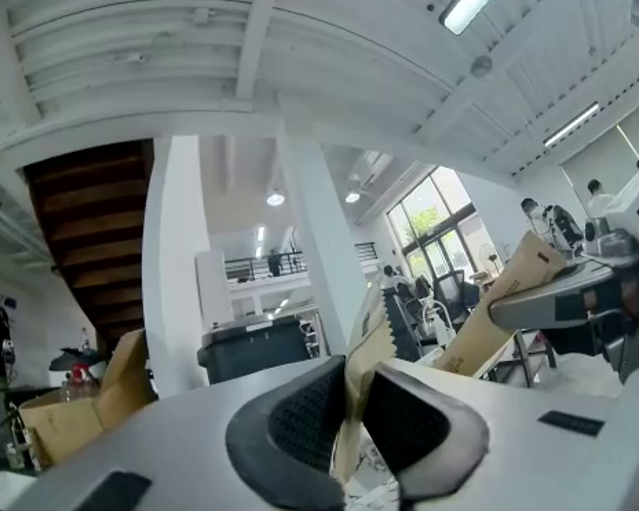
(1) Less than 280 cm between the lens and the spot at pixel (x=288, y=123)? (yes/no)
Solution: Yes.
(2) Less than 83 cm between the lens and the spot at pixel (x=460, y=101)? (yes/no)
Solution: No.
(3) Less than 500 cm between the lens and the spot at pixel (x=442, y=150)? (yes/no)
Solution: Yes.
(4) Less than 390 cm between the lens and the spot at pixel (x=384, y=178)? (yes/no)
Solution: No.
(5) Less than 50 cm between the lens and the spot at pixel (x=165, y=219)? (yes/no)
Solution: No.
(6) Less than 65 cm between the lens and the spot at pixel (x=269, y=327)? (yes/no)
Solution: No.
